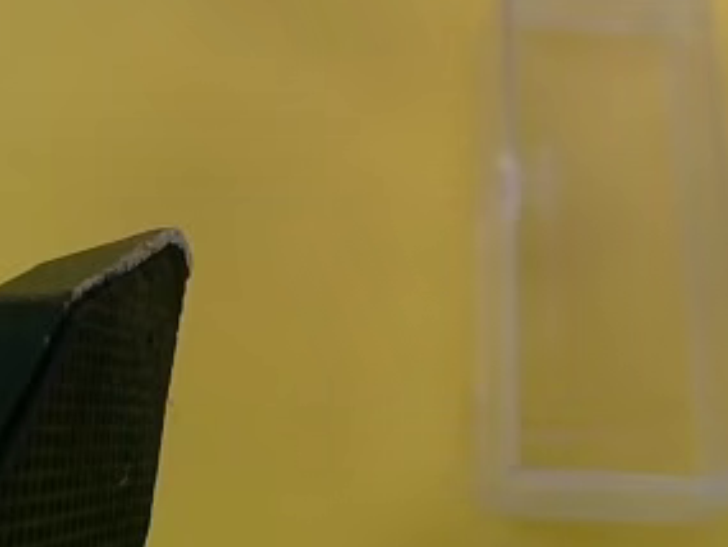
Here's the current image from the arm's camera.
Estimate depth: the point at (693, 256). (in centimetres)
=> 16.0 centimetres.
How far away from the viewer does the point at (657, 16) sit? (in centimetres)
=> 18.5 centimetres.
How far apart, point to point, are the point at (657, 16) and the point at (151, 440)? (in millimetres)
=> 134 millimetres.
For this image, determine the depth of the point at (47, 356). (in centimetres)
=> 7.1 centimetres.
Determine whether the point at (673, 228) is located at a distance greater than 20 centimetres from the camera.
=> No.
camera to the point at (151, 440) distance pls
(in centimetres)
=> 9.5 centimetres.
